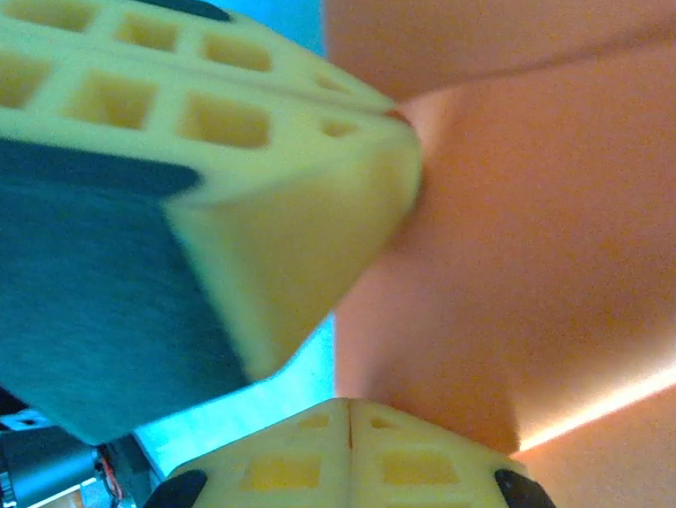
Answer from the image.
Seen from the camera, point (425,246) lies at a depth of 76 mm.
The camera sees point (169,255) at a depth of 45 mm.
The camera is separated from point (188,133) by 53 mm.
